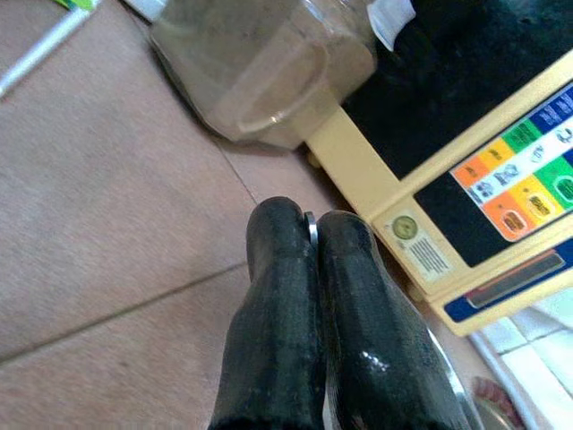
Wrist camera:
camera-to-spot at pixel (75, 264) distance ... 13.1 cm
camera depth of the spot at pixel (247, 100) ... 21.8 cm
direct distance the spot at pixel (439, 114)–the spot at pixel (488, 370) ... 27.2 cm
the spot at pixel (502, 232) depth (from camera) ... 25.7 cm
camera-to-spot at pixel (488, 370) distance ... 36.5 cm
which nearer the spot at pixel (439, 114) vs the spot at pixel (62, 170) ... the spot at pixel (62, 170)
